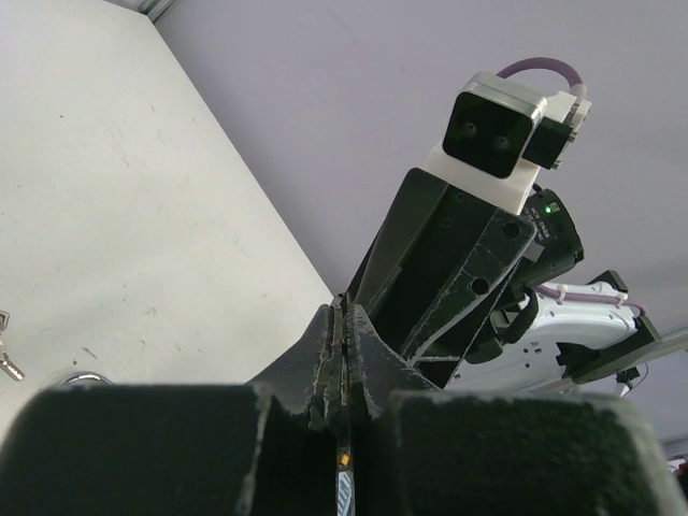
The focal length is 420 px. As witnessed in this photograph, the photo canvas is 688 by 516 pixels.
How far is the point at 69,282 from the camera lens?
0.39m

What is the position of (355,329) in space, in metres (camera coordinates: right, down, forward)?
(0.003, 0.018, 0.114)

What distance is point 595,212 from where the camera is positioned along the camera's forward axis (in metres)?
0.72

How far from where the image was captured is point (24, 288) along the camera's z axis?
35.5 cm

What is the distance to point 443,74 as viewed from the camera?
0.72 metres

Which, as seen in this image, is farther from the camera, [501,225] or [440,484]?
[501,225]

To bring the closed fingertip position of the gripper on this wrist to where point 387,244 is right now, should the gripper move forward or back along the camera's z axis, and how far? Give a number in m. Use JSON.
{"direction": "forward", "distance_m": 0.054}

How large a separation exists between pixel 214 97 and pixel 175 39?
0.13 m

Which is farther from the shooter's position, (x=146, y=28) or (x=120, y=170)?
(x=146, y=28)

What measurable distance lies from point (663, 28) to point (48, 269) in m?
0.86

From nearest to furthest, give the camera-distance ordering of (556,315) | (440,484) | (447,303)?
1. (440,484)
2. (447,303)
3. (556,315)

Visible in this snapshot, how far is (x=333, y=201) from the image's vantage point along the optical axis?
0.83 metres

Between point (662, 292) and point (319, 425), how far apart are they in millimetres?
887

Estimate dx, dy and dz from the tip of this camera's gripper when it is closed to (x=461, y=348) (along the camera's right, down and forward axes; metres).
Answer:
(0.060, 0.026, 0.066)

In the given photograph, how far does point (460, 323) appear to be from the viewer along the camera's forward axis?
212 mm

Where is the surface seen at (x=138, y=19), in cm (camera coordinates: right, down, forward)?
(-36.2, -42.4, 73.0)

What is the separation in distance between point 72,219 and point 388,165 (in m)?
0.53

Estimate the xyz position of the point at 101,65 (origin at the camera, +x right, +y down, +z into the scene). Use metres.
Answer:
(-0.342, -0.278, 0.587)

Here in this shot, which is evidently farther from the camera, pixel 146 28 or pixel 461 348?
pixel 146 28

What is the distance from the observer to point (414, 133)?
29.86 inches

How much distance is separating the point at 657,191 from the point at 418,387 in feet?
2.63

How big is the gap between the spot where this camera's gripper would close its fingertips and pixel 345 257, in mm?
712

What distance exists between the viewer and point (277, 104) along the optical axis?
80.2 cm

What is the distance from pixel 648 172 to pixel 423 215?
26.38 inches

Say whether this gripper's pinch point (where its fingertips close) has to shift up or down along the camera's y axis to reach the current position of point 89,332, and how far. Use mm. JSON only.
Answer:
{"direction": "down", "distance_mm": 47}

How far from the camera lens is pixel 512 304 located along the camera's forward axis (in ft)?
1.07

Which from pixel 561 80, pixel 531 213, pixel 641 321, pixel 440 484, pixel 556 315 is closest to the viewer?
pixel 440 484
